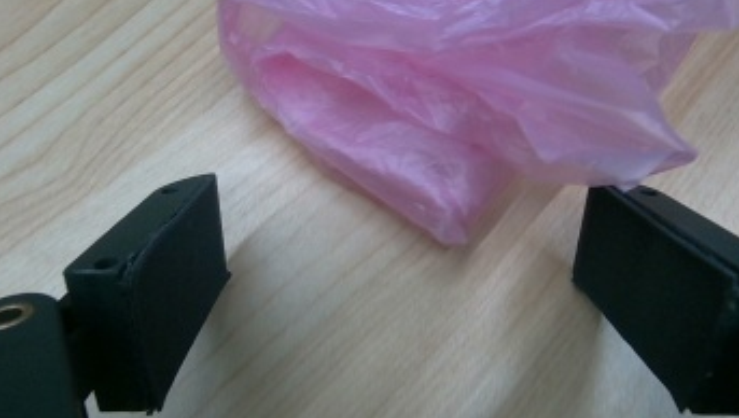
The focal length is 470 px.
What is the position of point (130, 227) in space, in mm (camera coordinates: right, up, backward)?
(-35, -3, -68)

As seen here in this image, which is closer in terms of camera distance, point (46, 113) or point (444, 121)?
point (444, 121)

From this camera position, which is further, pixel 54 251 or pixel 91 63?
pixel 91 63

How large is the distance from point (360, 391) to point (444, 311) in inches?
0.93

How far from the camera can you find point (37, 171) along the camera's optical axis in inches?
4.43

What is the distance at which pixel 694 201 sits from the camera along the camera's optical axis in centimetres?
11.2

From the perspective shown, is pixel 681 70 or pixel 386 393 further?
pixel 681 70

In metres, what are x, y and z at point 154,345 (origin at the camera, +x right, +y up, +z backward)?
(-0.030, -0.019, -0.064)

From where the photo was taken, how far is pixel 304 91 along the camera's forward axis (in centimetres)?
10.2

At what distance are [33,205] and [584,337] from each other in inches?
5.02

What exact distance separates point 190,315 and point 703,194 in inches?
4.60

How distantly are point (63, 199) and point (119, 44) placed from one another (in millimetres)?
49

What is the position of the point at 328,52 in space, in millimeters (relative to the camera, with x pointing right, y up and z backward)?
(-9, 34, -100)

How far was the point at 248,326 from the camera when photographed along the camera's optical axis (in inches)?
3.84

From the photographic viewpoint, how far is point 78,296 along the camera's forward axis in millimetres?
59

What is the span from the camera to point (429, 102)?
0.097 m

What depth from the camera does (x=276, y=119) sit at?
106 millimetres

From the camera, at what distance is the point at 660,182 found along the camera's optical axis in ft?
0.373

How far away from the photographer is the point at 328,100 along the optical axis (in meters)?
0.102
